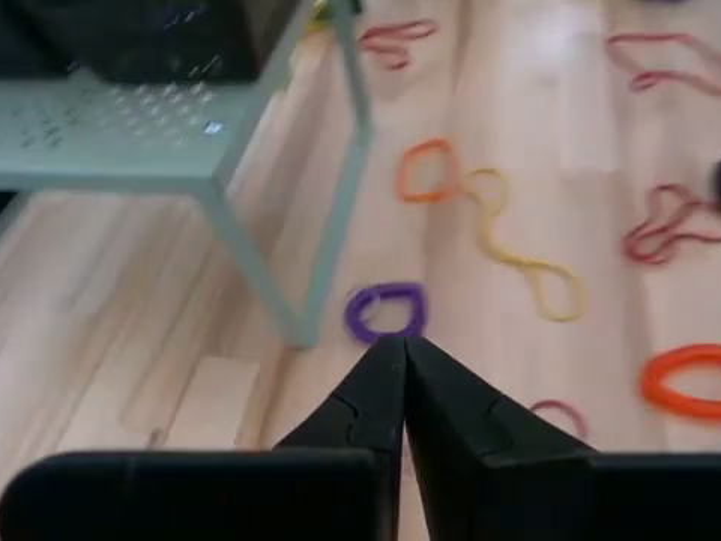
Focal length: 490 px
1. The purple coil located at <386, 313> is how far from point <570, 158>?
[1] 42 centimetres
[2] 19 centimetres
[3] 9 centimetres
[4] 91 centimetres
[2]
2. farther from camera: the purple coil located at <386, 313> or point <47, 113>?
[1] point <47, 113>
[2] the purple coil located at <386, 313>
[2]
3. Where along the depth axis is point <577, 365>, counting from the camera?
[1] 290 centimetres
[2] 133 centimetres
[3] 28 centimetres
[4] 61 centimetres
[3]
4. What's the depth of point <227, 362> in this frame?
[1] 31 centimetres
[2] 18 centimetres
[1]
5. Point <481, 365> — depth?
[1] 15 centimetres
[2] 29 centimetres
[2]
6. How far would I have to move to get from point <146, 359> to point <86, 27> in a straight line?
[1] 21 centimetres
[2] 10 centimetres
[1]
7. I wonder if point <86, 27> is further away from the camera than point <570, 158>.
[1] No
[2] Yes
[1]
